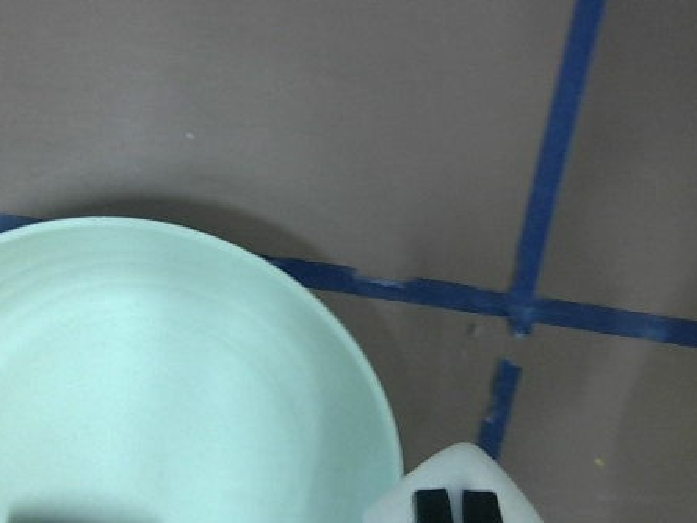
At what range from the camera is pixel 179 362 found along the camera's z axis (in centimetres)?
27.3

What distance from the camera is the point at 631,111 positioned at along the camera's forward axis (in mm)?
250

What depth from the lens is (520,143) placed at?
25.4 cm

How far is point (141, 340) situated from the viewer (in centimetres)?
27.2

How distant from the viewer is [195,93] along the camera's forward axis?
0.257 meters

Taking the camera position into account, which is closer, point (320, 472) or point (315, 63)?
point (315, 63)

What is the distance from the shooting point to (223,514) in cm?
28.5

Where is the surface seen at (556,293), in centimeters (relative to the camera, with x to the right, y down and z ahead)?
(7.7, 1.2, 26.5)

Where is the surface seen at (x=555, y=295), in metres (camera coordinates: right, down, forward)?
(0.077, 0.012, 0.265)

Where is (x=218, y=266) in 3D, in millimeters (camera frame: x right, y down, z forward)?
(-44, 2, 250)

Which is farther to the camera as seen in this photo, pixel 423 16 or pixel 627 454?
pixel 627 454

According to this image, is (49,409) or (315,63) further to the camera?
(49,409)

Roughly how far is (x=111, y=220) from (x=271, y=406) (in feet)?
0.293

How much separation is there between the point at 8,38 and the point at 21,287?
0.279ft

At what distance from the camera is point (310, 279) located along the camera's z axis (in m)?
0.268

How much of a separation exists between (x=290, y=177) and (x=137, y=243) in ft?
0.186

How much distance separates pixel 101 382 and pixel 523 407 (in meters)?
0.160

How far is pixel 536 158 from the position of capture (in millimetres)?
255

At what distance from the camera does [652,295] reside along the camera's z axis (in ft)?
0.862

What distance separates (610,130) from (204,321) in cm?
16.0

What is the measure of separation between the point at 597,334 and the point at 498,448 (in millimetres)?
59
